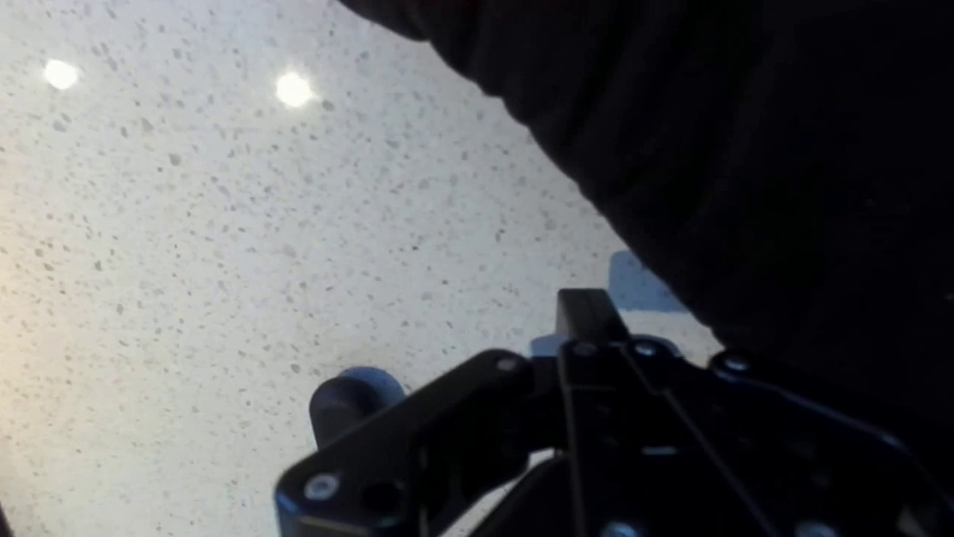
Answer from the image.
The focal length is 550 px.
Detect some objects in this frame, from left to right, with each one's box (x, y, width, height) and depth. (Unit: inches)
black rounded object: [309, 368, 95, 82]; 8.3 in
black fabric: [344, 0, 610, 423]; 5.0 in

